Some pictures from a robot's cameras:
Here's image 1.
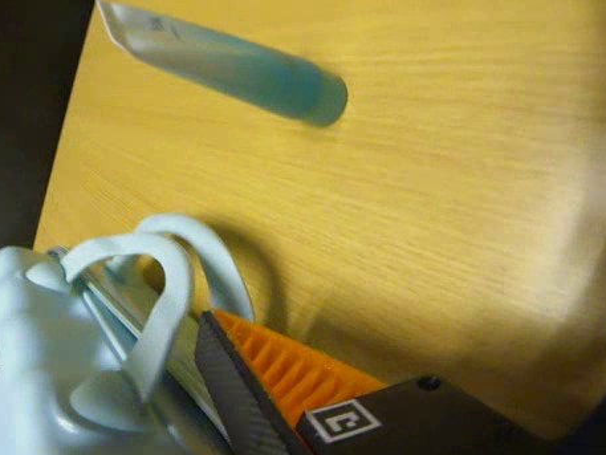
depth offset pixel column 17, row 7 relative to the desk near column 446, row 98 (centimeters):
19.7
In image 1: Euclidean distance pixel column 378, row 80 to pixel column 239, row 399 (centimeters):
17.6
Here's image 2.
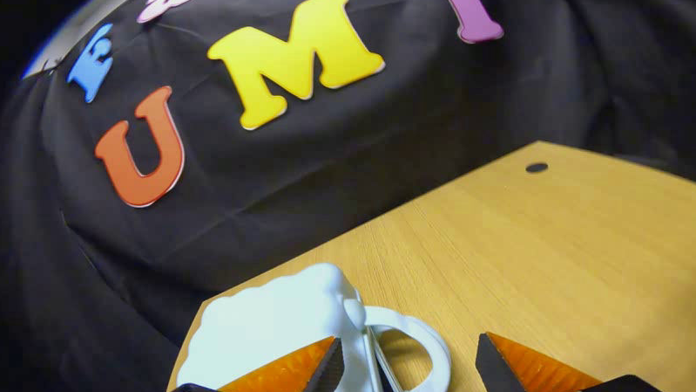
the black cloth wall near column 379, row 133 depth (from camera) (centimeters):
57.9
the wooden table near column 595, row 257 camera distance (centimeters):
22.2
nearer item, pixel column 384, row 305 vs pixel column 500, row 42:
pixel column 384, row 305
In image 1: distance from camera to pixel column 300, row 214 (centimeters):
23.5
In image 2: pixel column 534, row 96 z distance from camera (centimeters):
54.6
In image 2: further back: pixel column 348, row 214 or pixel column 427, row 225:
pixel column 348, row 214
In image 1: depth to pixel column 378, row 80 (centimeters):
20.7
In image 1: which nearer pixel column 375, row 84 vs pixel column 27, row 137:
pixel column 375, row 84
